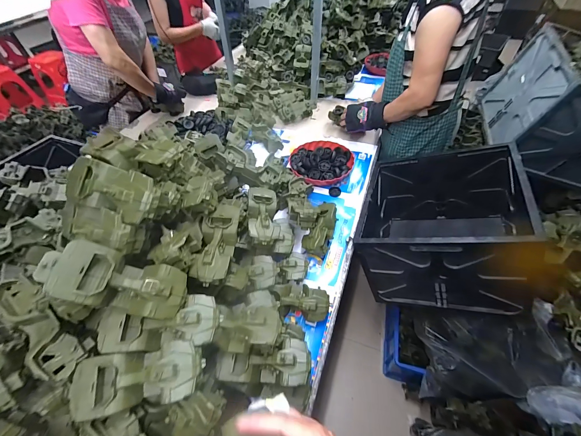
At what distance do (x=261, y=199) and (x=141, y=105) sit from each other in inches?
43.08

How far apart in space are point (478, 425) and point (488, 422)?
35mm

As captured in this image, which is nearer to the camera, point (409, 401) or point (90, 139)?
point (90, 139)

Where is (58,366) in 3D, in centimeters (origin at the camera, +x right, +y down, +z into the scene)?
(-33.1, 21.2, 37.8)

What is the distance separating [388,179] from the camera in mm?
1084

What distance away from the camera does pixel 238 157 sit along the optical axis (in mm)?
743

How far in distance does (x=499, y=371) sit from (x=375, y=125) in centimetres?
92.7

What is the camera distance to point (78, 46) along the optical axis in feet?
3.463

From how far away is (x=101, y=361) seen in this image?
1.292 ft

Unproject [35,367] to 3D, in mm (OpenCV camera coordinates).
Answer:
(-351, 205, 364)

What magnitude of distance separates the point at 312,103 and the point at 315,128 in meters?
0.137

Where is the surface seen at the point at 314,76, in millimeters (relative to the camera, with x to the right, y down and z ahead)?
(110, -660, 1232)

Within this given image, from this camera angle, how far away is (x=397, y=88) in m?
0.932

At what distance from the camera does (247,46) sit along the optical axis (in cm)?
178.1

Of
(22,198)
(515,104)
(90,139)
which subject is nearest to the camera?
(90,139)

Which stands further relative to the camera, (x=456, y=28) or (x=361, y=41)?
(x=361, y=41)

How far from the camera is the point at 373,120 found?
1.033 m

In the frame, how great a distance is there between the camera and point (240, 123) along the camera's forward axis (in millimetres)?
1164

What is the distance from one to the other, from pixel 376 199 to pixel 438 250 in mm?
380

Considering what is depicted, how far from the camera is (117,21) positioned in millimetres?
1057

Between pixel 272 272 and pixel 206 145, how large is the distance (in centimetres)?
41.3

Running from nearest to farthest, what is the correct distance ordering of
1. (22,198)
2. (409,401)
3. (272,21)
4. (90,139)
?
(90,139) < (22,198) < (409,401) < (272,21)

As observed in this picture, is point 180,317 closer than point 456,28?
Yes
